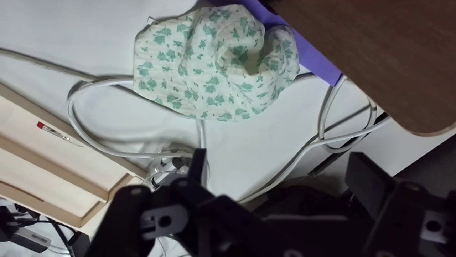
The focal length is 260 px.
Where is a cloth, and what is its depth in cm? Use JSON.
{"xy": [199, 68], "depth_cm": 38.4}
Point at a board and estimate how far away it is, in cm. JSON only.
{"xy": [410, 46], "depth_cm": 20.5}
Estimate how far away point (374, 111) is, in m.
0.477
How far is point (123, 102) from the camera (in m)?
0.423
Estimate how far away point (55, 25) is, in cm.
35.2
